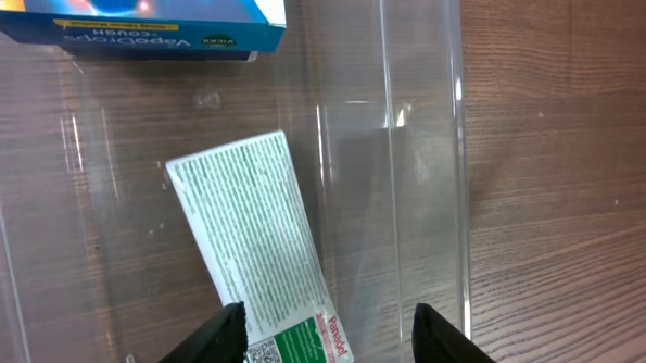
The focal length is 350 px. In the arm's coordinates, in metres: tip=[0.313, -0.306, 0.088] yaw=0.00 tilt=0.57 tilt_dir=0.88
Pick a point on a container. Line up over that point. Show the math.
Container: pixel (100, 293)
Where the gripper would land: (276, 270)
Gap right in the picture ≈ -0.073 m
Gap up in the picture ≈ -0.014 m
Picture right, in the arm's axes = (cos(yaw), sin(yaw)) = (cos(0.00), sin(0.00)) = (1.000, 0.000)
Picture up, in the arm's axes = (-sin(yaw), cos(yaw)) = (0.000, 1.000)
Move = gap right × picture right + gap up × picture up = -0.073 × (1.000, 0.000) + (-0.014) × (0.000, 1.000) = (-0.073, -0.014) m
New position = tip + move = (0.313, -0.306) + (-0.073, -0.014) = (0.240, -0.320) m
Length of the move = √((-0.073)² + (-0.014)²) = 0.074 m
Already lined up (within 0.02 m)? 0.074 ≥ 0.02, so no
